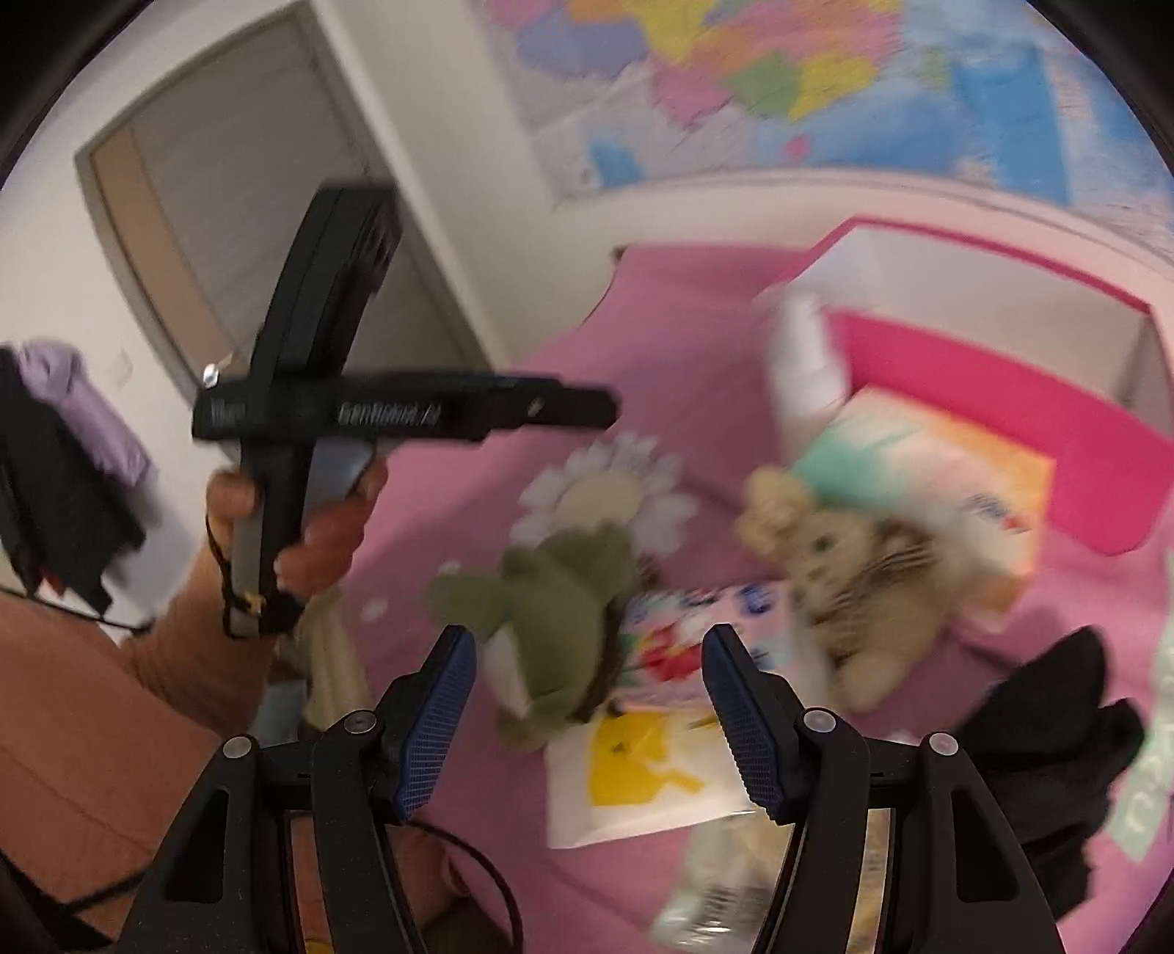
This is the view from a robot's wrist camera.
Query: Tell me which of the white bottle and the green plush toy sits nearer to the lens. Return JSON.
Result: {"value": "green plush toy"}
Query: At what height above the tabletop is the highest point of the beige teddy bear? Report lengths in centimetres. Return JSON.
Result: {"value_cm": 4.8}
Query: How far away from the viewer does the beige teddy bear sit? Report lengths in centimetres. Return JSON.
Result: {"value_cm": 15.9}
